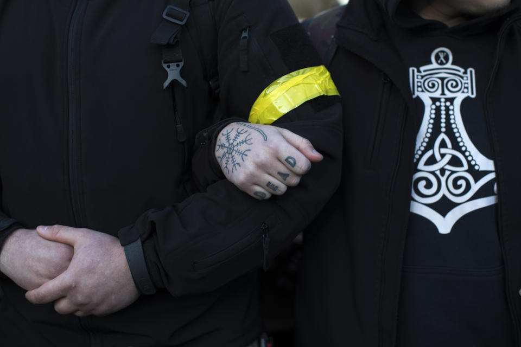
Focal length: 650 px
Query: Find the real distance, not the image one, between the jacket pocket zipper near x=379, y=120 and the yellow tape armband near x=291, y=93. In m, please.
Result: It comes to 0.166 m.
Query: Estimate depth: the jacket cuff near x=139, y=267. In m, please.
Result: Close to 0.847 m.
